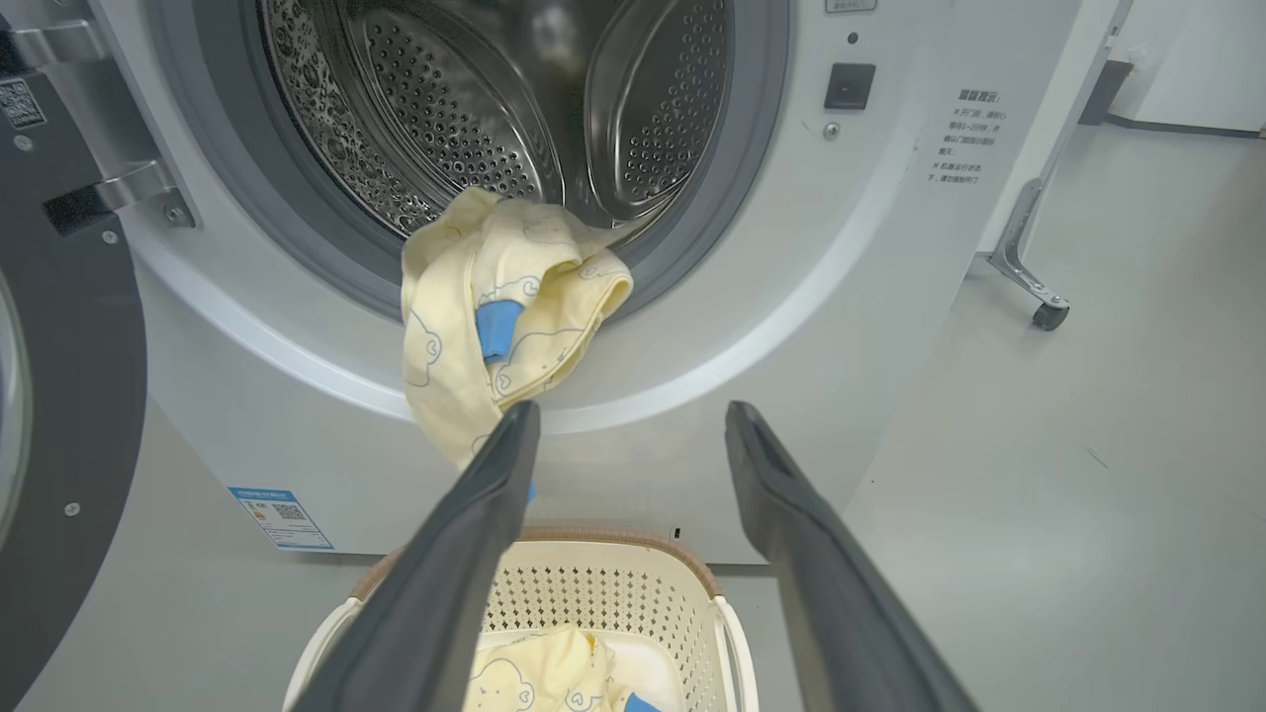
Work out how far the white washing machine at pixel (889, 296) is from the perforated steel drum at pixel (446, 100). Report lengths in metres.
Approximately 0.532 metres.

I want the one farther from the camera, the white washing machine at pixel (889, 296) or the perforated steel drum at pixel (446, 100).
The perforated steel drum.

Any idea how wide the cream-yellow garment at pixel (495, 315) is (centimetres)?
Approximately 16.3 centimetres.

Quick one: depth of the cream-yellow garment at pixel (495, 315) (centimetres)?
Approximately 29.4 centimetres.

